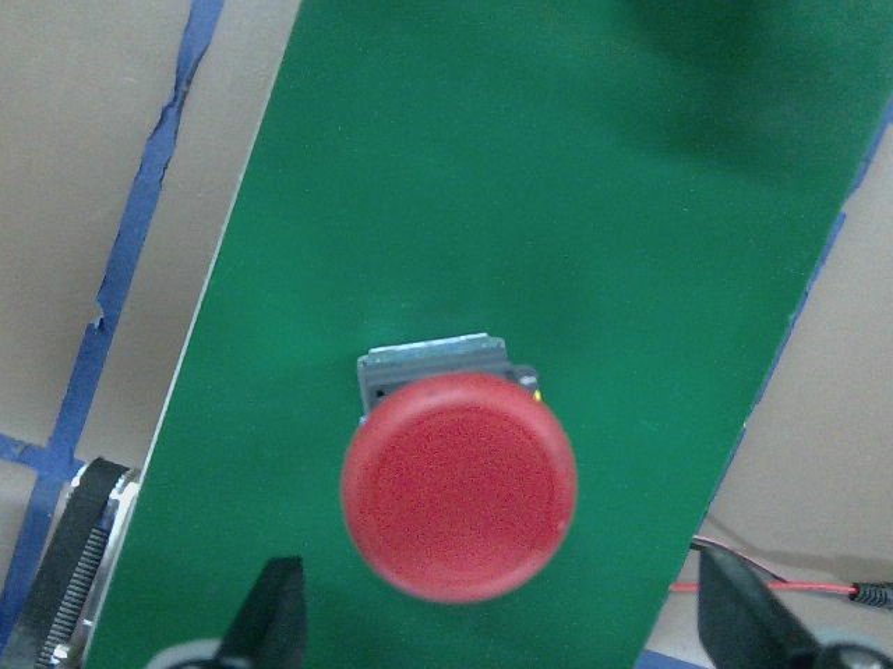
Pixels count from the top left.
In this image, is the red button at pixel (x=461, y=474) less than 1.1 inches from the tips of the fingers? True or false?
False
